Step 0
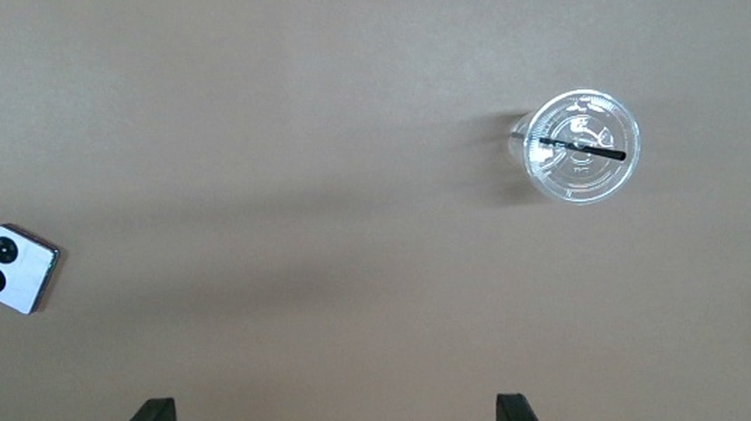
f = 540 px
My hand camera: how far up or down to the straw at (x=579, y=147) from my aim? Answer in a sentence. Relative to where the jaws point in the wrist view, the straw at (x=579, y=147) is 0.076m up.
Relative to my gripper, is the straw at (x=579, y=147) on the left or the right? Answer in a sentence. To line up with the straw at (x=579, y=147), the gripper must shift right.
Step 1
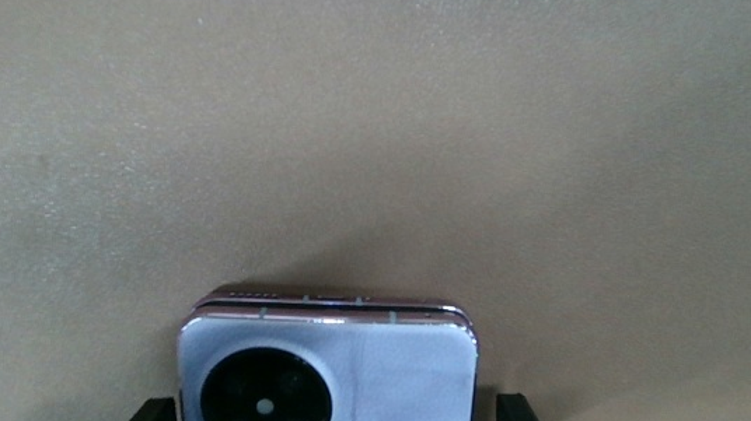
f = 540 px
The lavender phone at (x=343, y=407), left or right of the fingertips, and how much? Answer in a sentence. Seen from the wrist camera, the lavender phone at (x=343, y=407) is offset from the fingertips by 0.003m to the right.
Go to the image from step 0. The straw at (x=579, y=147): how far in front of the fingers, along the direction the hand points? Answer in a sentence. The forward distance from the fingertips along the gripper's pointing direction to the straw at (x=579, y=147) is 0.304m.
